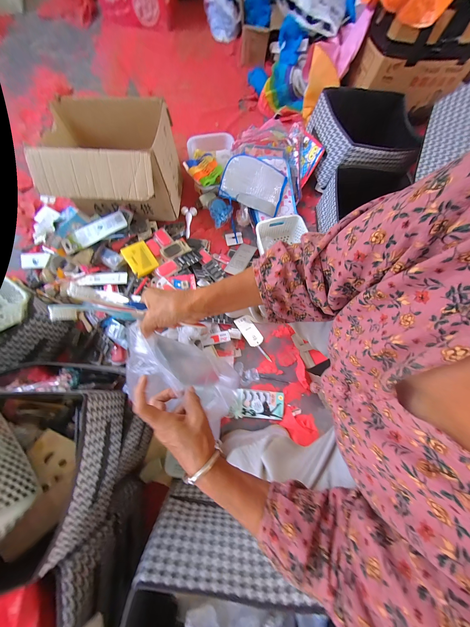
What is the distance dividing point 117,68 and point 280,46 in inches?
32.79

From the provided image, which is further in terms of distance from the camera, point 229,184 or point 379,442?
point 229,184

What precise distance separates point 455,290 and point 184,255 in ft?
2.480

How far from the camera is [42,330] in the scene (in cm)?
64.1

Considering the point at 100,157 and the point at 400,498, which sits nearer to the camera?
the point at 400,498

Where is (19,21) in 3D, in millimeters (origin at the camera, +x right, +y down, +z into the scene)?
(-1127, -1528, 1060)

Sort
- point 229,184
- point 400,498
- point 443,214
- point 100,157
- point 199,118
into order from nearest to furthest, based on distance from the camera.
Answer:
1. point 443,214
2. point 400,498
3. point 100,157
4. point 229,184
5. point 199,118

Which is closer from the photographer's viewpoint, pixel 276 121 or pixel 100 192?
pixel 100 192

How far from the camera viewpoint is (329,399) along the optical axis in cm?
28.6

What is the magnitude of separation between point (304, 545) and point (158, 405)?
22.6cm

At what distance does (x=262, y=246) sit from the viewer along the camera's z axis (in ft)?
2.678

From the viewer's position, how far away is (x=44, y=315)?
63.0cm

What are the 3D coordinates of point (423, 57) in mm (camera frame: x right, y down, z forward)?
(752, -1019, 807)

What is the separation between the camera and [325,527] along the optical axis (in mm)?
229

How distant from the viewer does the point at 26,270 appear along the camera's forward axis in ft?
2.590

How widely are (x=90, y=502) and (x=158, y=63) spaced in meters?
1.818

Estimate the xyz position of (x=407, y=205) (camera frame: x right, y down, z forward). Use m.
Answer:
(0.144, -0.090, 0.168)

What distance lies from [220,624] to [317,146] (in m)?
1.441

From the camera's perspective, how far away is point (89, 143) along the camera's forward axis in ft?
2.536

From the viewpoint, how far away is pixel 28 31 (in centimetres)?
106.2

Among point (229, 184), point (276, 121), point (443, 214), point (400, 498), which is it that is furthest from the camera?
point (276, 121)

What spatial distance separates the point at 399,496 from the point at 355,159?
100.0 cm

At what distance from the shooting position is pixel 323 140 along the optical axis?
808mm
